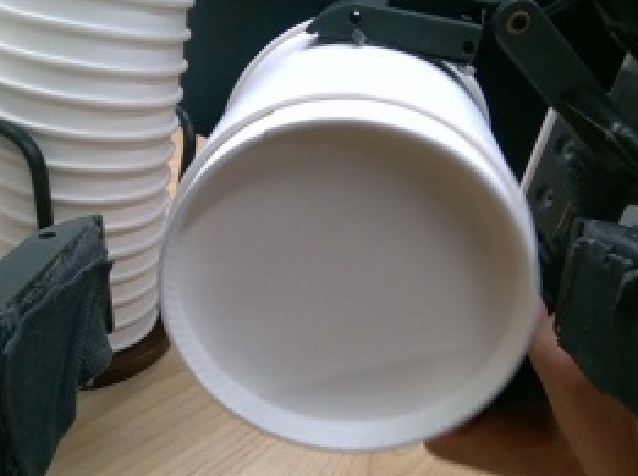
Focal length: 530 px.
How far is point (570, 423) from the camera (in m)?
0.117
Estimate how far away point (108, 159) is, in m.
0.224
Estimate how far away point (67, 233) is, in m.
0.090
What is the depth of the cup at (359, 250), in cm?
7.9
